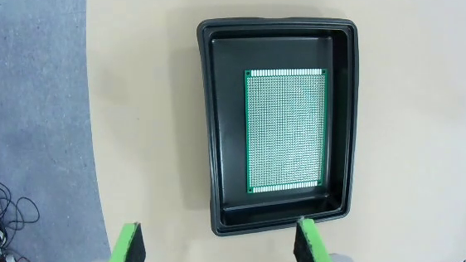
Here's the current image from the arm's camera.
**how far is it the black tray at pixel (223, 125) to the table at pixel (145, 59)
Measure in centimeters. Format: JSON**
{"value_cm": 9.2}

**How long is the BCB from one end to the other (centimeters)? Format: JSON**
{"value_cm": 12.0}

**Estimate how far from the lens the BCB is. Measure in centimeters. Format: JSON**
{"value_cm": 28.2}

